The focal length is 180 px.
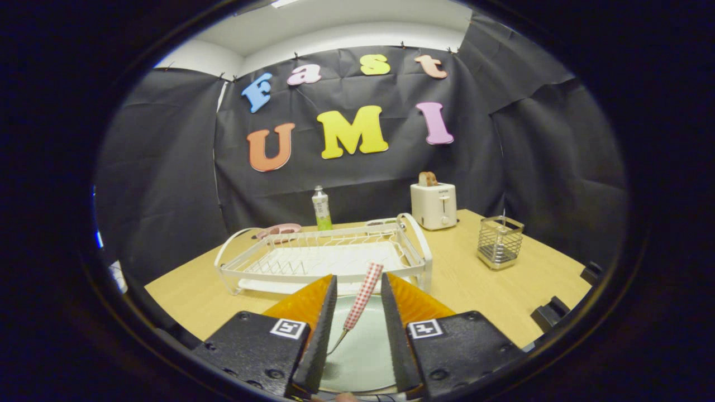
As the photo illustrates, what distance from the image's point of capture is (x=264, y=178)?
2.953 feet

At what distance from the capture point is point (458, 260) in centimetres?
36.9

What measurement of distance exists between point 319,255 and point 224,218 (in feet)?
2.78

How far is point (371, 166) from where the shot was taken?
0.92 meters

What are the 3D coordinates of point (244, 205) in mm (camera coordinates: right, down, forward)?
(-713, 1, 915)

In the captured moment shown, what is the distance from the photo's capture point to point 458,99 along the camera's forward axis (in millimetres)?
846

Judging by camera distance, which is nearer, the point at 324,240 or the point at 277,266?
the point at 277,266

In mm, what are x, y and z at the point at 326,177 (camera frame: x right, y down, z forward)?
(-189, -163, 919)

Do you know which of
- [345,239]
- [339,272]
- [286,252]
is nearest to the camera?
[339,272]

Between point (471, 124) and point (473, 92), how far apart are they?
1.051 feet

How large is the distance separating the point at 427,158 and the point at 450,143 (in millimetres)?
198

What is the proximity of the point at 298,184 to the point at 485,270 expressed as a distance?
917 millimetres

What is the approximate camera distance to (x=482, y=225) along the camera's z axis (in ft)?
1.14

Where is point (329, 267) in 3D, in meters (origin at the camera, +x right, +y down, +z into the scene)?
(-0.081, 0.173, 0.409)

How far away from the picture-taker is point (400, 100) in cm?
87.1

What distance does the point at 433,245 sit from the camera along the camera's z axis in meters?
0.48

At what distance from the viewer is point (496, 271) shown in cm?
27.4

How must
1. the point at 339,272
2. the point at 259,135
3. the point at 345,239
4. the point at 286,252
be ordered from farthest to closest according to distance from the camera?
the point at 259,135 → the point at 345,239 → the point at 286,252 → the point at 339,272

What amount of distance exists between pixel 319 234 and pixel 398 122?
2.639 feet

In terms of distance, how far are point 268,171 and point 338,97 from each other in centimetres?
63.2

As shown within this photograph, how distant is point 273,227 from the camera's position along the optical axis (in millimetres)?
801

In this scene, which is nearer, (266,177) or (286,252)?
(286,252)

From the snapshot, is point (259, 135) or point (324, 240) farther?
point (259, 135)
